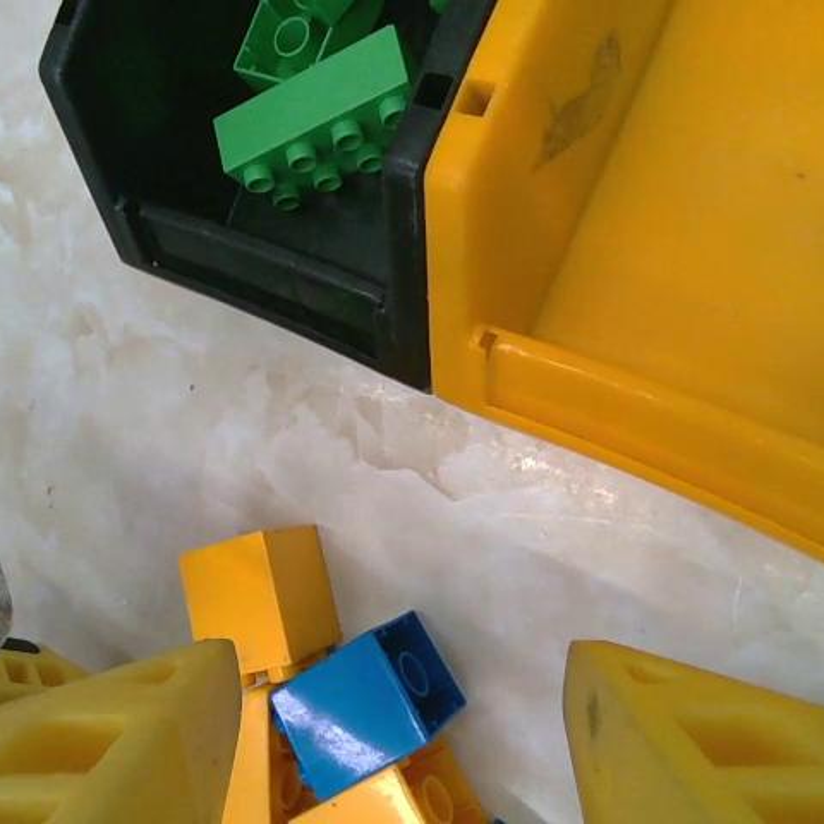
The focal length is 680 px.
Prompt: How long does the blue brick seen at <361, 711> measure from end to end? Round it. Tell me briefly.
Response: Looks like 0.05 m.

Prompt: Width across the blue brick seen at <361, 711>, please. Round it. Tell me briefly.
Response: It's about 0.03 m across.

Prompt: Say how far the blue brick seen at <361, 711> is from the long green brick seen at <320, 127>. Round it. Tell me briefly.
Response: It comes to 0.16 m.

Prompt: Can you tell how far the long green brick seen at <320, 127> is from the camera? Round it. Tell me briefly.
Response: 0.20 m.

